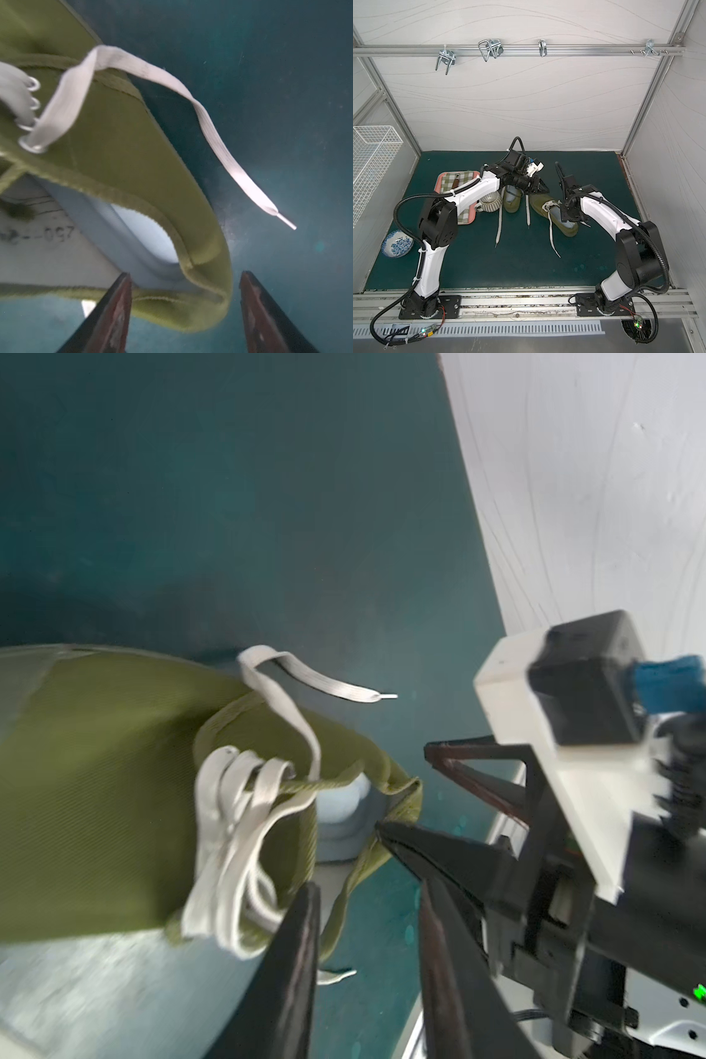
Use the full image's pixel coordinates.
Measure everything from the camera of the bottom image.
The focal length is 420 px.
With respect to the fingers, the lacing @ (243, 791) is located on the left.
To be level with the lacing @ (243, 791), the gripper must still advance 52 mm.
